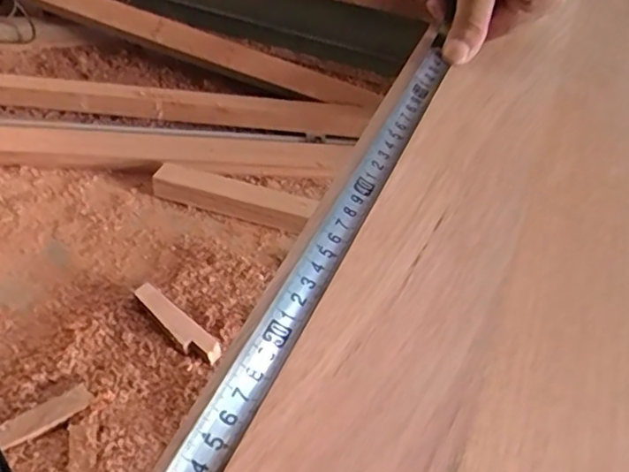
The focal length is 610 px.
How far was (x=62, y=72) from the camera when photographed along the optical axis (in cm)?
180.2

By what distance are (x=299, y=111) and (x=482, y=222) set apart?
55.10 inches

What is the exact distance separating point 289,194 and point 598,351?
1.264m

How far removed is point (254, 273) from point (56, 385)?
0.457m

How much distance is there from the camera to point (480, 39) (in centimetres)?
40.4

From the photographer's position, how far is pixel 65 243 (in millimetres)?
1381

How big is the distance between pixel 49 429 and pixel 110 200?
599 millimetres

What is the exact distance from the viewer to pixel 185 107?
163.7 cm

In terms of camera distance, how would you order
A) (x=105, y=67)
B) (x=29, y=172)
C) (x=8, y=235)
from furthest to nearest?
(x=105, y=67) → (x=29, y=172) → (x=8, y=235)

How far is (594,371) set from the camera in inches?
9.69

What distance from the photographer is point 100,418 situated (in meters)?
1.087

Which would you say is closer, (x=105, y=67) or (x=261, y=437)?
(x=261, y=437)

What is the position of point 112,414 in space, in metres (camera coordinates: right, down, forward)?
(-0.363, 0.322, 1.095)

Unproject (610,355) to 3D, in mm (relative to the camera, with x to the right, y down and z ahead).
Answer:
(123, 50, 252)

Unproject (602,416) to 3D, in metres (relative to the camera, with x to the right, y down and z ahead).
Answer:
(0.110, 0.069, 0.232)

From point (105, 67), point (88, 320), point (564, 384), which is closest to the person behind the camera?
point (564, 384)

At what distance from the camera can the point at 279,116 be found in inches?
64.81

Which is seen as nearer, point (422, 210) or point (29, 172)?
point (422, 210)

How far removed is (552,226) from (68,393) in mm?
1030

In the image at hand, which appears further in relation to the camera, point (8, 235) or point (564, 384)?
point (8, 235)

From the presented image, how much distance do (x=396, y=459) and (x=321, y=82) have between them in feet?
4.979

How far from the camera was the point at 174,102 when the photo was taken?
5.356 feet

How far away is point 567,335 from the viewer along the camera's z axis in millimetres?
260
